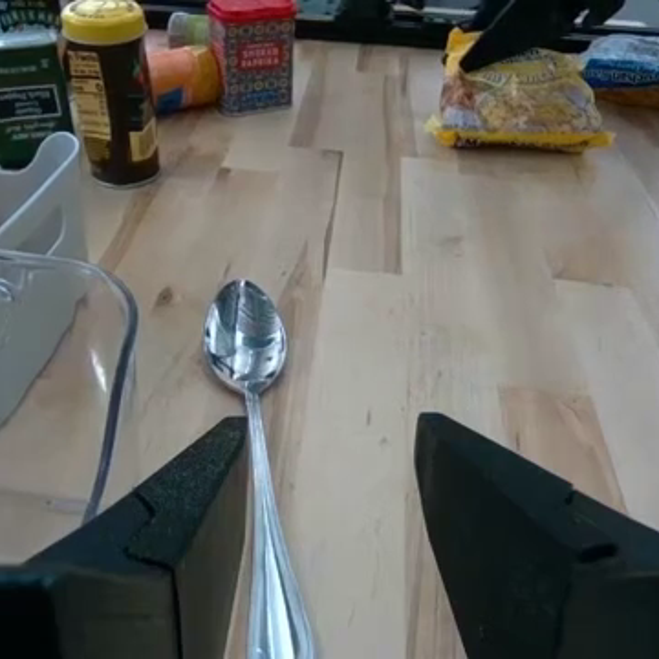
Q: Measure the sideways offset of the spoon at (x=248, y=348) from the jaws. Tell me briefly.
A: I'd say 25 millimetres left.
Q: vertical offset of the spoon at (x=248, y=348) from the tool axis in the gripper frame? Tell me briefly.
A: Move the gripper 43 millimetres down.
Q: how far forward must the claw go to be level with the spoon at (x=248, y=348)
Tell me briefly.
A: About 156 millimetres along the axis.
